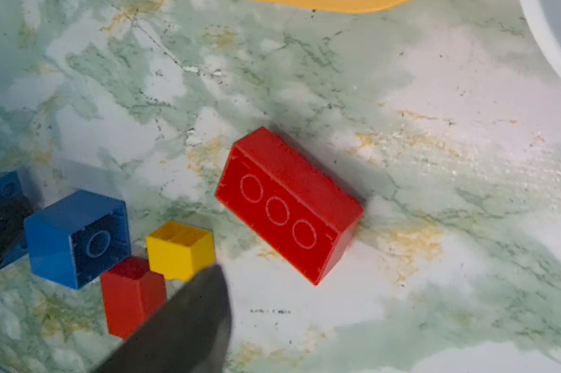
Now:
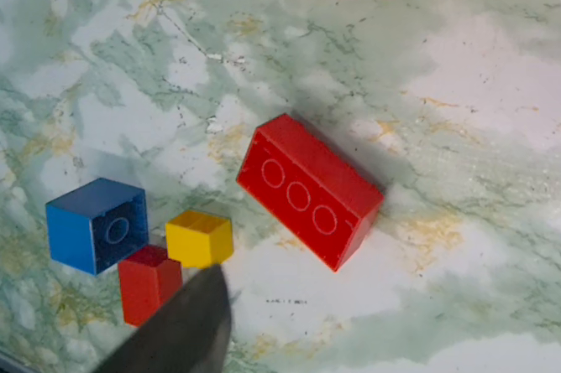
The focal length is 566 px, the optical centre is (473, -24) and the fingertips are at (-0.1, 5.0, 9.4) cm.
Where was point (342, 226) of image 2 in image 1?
[321, 240]
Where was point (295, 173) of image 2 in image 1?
[273, 188]
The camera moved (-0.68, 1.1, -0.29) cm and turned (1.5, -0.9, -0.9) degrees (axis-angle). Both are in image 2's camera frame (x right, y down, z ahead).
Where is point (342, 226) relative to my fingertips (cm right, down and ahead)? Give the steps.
Same point in image 1: (321, 240)
Lens distortion: small
Corrected for the turn = (321, 240) rotated by (-1.5, 0.9, 0.9) degrees = (324, 255)
Disparity in y = 255 - 226 = 29 px
Pixels from centre = 255 - (-24) = 279 px
Depth = (focal length * move down - pixels from centre * move ahead) / disparity = (566 * 1.1 - 279 * (-0.29)) / 29 = (622.6 - (-80.91)) / 29 = 703.51 / 29 = 24.3 cm
Right of the camera: about -5.7 cm
Down from the camera: about 10.1 cm
From the fingertips = (right, down, depth) - fingertips = (-5.7, 10.1, 24.3) - (-0.1, 5.0, 9.4) = (-5.6, 5.1, 14.9) cm
Between the fingers? no
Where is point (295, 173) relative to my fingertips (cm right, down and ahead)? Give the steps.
Same point in image 1: (273, 188)
Lens distortion: small
Corrected for the turn = (273, 188) rotated by (-1.5, 0.9, 0.9) degrees = (278, 201)
Disparity in y = 201 - 173 = 28 px
Pixels from centre = 201 - (-24) = 225 px
Depth = (focal length * move down - pixels from centre * move ahead) / disparity = (566 * 1.1 - 225 * (-0.29)) / 28 = (622.6 - (-65.25)) / 28 = 687.85 / 28 = 24.6 cm
Right of the camera: about -7.8 cm
Down from the camera: about 8.1 cm
From the fingertips = (right, down, depth) - fingertips = (-7.8, 8.1, 24.6) - (-0.1, 5.0, 9.4) = (-7.7, 3.1, 15.2) cm
Between the fingers? no
